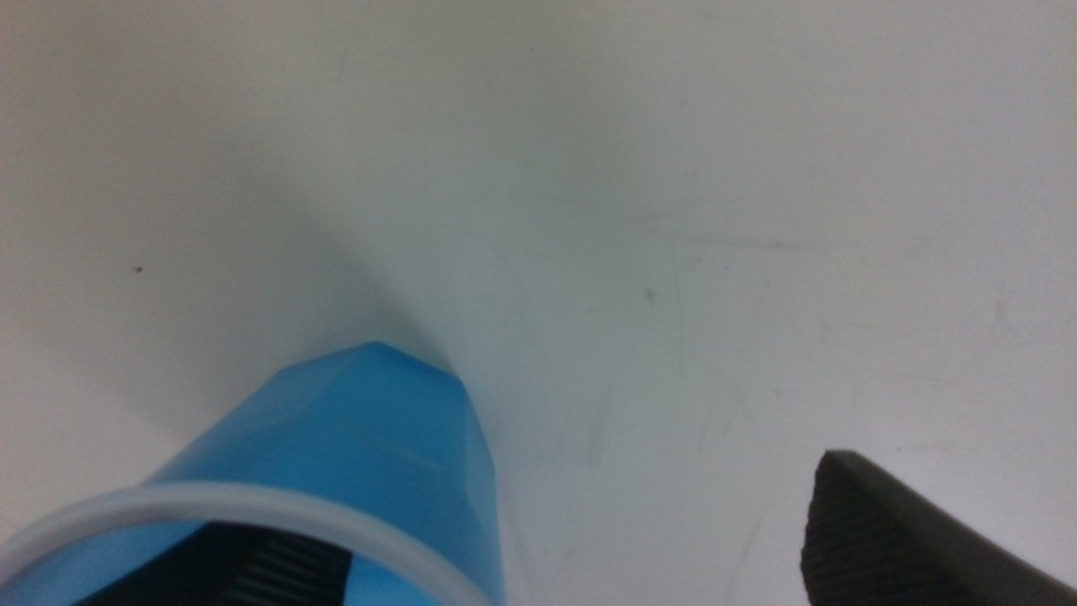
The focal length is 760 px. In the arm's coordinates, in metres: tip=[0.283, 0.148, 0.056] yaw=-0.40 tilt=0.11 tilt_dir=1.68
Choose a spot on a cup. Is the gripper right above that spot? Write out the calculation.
Cup: pixel (364, 446)
Where the gripper would land: (582, 398)
Offset right in the image ≈ -0.036 m
Offset up in the image ≈ 0.005 m, ignoring height (the point only appears below the landing spot because of the viewpoint)
Image right, in the arm's axes = (cos(yaw), sin(yaw)) = (cos(-0.40), sin(-0.40)) = (0.921, -0.389)
Image up, in the arm's axes = (-sin(yaw), cos(yaw)) = (0.389, 0.921)
Move = offset right × image right + offset up × image up = -0.036 × (0.921, -0.389) + 0.005 × (0.389, 0.921) = (-0.031, 0.019) m
New position = tip + move = (0.283, 0.148) + (-0.031, 0.019) = (0.252, 0.167) m
Length of the move = √((-0.031)² + 0.019²) = 0.036 m
Lined up (within 0.02 m)? 0.036 ≥ 0.02, so no
